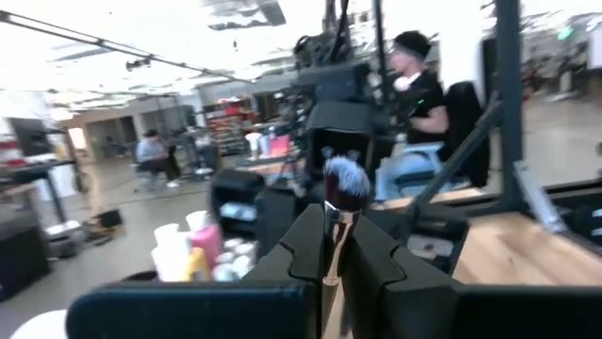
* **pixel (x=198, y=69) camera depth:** 485.7cm
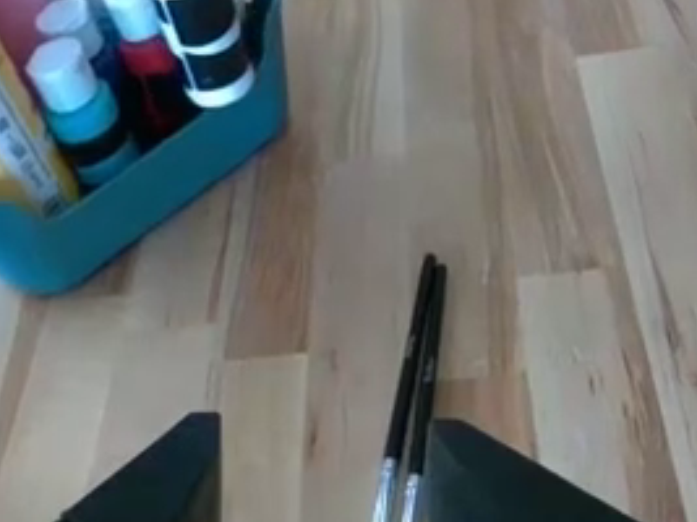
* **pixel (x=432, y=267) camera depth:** 37.8cm
